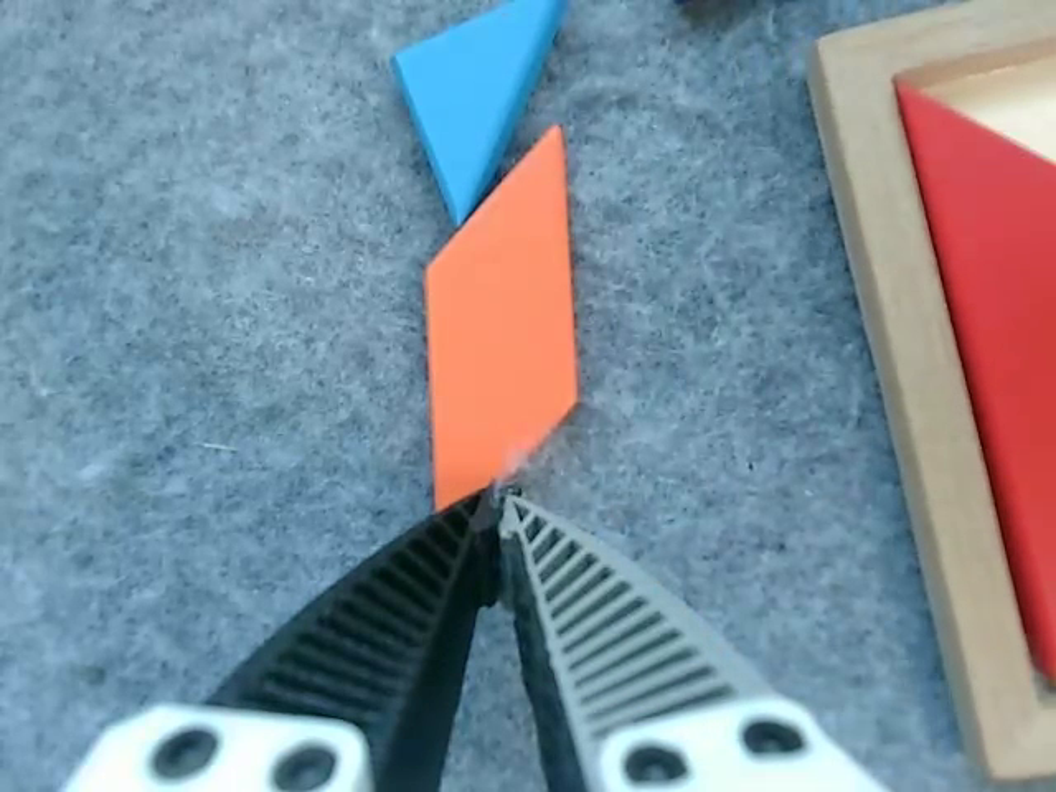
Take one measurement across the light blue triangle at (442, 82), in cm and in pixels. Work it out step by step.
Physical size ~ 2.5 cm
Opposite edges: (391, 60), (521, 117)
Size in the image = sqrt((521 - 391)**2 + (117 - 60)**2) = 142 px
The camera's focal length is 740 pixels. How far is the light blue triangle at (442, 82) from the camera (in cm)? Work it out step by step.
Distance = focal length * physical size / size in the image = 740 * 2.5 / 142 = 13.0 cm
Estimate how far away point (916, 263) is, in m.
0.12
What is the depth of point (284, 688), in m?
0.08
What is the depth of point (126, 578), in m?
0.14
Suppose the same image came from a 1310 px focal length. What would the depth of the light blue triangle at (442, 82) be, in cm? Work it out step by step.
Distance = focal length * physical size / size in the image = 1310 * 2.5 / 142 = 23.1 cm
